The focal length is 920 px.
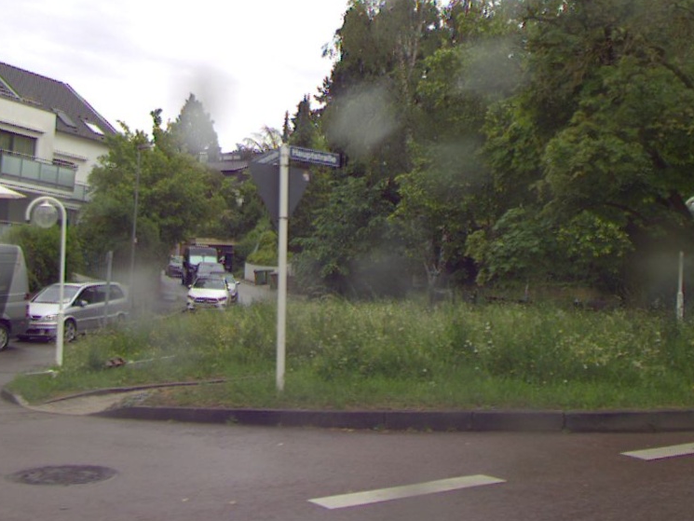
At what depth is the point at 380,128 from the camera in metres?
29.0

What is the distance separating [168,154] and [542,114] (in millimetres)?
28813

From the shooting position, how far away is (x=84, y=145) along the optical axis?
165 ft

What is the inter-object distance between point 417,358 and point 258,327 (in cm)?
591

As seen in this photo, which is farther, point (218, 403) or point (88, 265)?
point (88, 265)

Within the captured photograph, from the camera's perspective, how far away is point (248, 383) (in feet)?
31.5

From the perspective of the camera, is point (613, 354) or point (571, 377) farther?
point (613, 354)

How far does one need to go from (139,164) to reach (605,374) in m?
32.5

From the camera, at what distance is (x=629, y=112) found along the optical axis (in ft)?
36.6

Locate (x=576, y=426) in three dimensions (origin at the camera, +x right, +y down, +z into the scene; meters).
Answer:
(1.95, 1.37, 8.29)

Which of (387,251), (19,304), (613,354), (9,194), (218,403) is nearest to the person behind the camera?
(218,403)

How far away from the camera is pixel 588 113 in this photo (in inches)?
453

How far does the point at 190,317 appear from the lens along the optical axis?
17097 millimetres

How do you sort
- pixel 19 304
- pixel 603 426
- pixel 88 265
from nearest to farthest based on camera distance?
pixel 603 426, pixel 19 304, pixel 88 265

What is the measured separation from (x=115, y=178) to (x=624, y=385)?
3415 cm

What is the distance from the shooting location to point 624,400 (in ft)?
28.5

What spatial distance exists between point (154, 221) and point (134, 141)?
5.17 meters

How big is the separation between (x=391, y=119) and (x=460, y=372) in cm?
1982

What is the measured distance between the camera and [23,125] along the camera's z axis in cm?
4095

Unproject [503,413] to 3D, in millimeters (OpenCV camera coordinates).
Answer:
(1370, 1313, 8506)

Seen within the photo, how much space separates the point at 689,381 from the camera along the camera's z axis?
9.42 metres

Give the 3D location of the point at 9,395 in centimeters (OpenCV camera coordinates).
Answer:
(-467, 181, 1227)

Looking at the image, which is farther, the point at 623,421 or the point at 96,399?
the point at 96,399
